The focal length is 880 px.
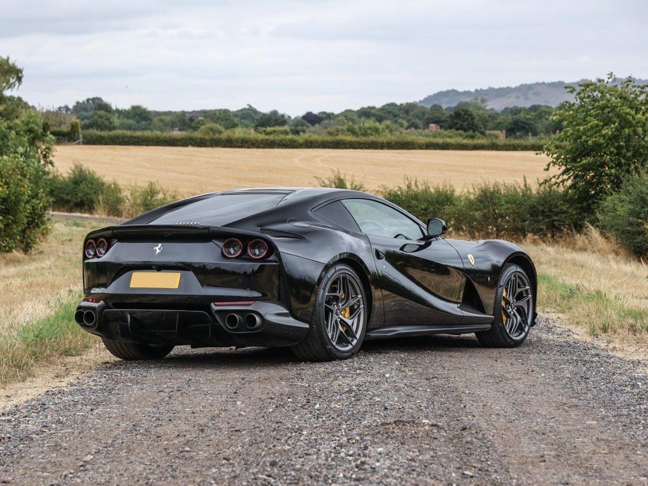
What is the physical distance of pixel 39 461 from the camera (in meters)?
4.23

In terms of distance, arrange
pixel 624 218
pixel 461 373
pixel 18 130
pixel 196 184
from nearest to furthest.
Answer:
pixel 461 373 < pixel 624 218 < pixel 18 130 < pixel 196 184

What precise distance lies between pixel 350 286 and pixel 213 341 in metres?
1.16

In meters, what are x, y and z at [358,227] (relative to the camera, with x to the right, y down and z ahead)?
(0.28, -0.13, 7.13)

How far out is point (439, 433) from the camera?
4.61m

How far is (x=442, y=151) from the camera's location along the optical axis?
7835 cm

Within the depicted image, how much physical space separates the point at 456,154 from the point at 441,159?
527 centimetres

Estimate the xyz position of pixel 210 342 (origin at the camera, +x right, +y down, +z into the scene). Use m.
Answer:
(-0.81, 0.71, 6.26)

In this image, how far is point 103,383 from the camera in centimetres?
619

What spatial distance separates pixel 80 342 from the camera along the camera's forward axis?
7.97 meters

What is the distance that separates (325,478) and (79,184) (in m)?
39.1

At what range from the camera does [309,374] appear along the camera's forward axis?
20.3 feet

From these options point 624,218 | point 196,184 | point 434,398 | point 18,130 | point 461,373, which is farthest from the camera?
point 196,184

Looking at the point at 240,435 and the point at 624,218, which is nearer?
the point at 240,435

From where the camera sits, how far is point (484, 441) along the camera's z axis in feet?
14.7

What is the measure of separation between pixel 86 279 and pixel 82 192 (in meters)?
35.2

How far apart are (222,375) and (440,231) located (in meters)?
2.44

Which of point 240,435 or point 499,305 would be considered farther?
point 499,305

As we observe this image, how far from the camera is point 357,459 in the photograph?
13.5 ft

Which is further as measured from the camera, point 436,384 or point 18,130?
point 18,130

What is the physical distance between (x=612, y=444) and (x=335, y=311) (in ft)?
8.39

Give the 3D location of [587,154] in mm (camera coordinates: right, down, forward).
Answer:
(7025, -2350, 23621)

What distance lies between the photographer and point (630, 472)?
4021mm
